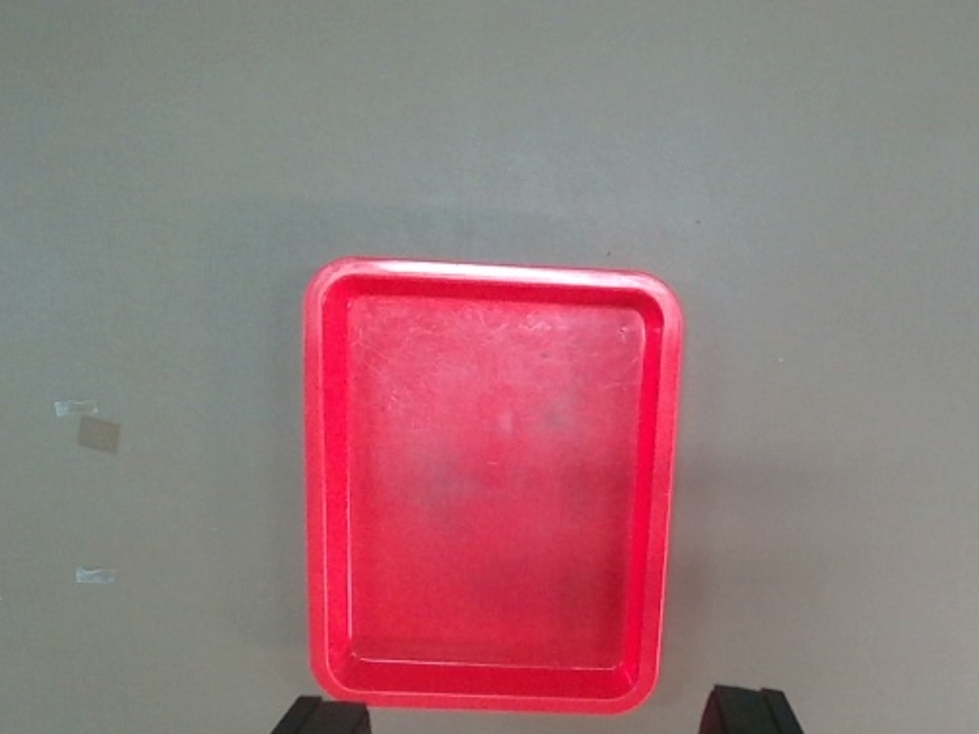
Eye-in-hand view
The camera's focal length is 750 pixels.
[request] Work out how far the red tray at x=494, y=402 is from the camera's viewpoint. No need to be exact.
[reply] Estimated at 56 centimetres.
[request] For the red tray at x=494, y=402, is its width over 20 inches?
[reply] no
